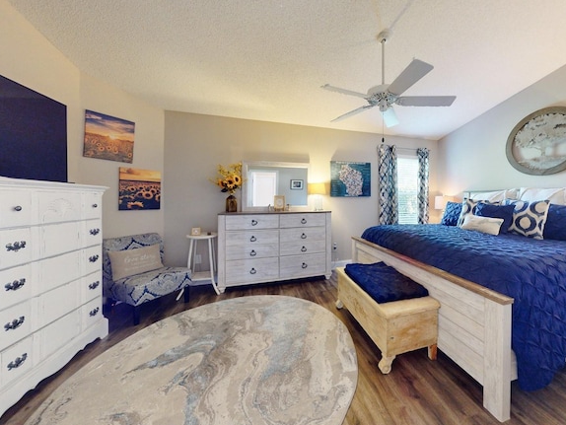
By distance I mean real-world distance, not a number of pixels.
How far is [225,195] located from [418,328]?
2821 millimetres

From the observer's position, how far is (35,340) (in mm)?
1380

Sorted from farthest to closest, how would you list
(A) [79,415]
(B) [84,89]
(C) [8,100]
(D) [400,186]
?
(D) [400,186], (B) [84,89], (C) [8,100], (A) [79,415]

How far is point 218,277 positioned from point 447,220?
3.51m

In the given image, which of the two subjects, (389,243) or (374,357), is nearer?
(374,357)

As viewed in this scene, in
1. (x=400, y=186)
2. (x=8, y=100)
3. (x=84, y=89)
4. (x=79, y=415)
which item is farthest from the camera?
(x=400, y=186)

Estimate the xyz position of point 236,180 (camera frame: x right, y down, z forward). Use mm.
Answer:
(-696, -485, 3039)

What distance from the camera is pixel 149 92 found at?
2.55 metres

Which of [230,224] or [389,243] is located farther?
[230,224]

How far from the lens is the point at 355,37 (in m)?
1.90

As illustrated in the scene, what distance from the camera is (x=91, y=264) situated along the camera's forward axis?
1.79 meters

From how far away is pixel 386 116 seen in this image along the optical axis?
2.21m

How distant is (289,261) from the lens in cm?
308

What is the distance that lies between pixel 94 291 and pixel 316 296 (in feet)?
7.54

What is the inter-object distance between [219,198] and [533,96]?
485cm

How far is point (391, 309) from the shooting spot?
1.56 meters

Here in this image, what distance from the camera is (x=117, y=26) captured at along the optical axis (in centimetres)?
168

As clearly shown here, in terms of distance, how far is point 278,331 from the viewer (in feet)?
6.34

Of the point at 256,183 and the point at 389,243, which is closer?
the point at 389,243

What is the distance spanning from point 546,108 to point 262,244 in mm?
4319

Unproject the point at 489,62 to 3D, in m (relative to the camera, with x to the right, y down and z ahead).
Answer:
(2.49, -1.82, 2.37)

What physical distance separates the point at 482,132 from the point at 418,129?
974 mm

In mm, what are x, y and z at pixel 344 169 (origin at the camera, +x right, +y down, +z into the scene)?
(1142, -822, 3762)
